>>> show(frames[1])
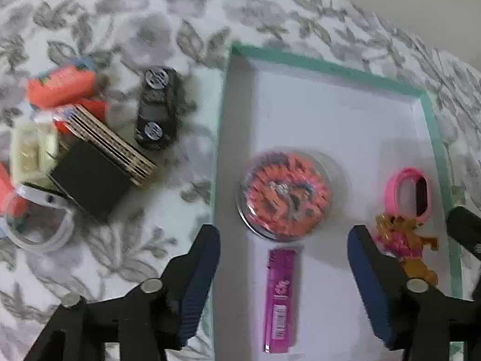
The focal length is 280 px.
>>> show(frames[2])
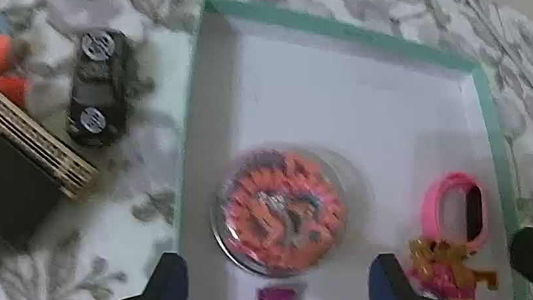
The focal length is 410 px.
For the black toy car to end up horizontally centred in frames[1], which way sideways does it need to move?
right
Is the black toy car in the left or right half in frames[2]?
left
